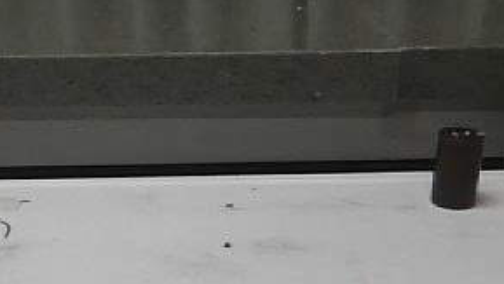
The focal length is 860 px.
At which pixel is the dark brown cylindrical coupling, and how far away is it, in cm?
(456, 169), 57.7 cm
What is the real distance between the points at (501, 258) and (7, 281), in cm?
30.1
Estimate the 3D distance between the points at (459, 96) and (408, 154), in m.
0.06
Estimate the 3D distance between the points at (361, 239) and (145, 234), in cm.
14.1
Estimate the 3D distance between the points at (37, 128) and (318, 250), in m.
0.24
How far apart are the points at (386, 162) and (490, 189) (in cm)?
8.0
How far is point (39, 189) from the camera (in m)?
0.64
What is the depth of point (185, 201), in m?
0.62
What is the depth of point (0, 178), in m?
0.66
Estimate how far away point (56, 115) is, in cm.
64.8
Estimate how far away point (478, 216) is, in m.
0.59
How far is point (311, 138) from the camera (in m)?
0.66
